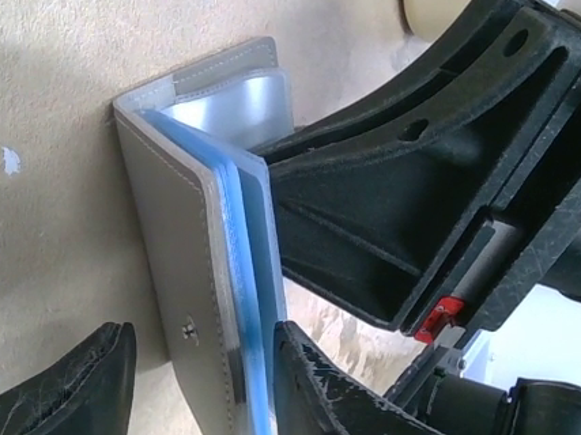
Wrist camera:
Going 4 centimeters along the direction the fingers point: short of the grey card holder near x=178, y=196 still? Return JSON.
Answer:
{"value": false}
